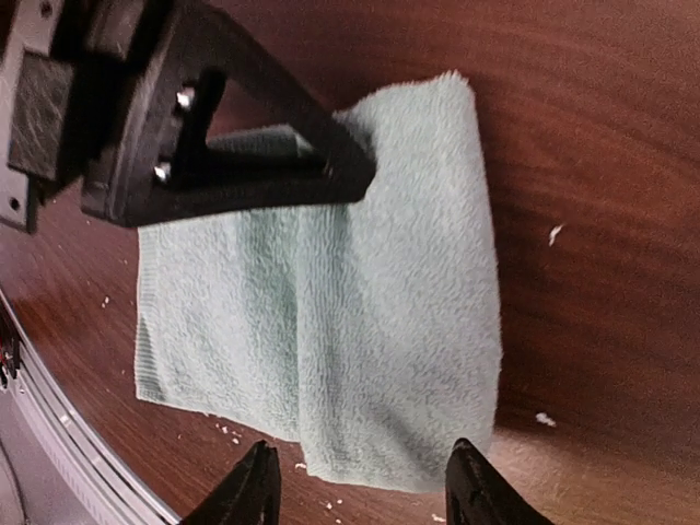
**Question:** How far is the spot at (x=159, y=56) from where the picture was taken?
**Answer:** Somewhere near 72 mm.

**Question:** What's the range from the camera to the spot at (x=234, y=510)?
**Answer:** It's about 61 mm away.

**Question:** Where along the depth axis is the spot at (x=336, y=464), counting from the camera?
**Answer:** Its depth is about 116 mm.

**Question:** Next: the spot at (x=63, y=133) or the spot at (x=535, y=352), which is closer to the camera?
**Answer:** The spot at (x=63, y=133), it seems.

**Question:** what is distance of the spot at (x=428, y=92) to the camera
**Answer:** Maybe 108 mm.

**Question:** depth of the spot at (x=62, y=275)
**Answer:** Maybe 259 mm.

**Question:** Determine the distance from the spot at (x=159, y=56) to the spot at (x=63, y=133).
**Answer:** That's roughly 30 mm.

